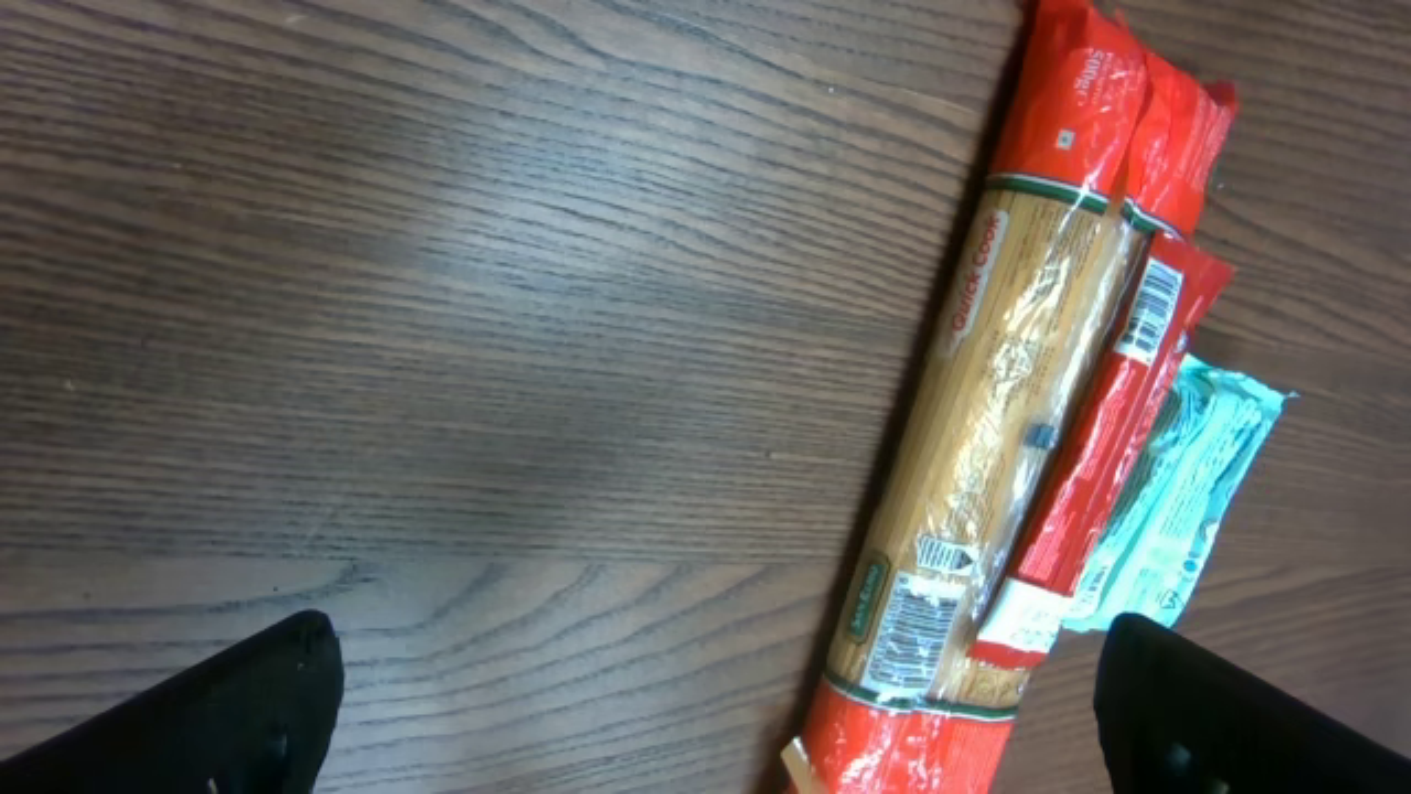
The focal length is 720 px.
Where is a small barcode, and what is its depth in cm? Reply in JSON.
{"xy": [1158, 290], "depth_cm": 23.5}
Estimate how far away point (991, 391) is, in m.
0.24
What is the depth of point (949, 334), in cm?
24.0
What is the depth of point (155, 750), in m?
0.06
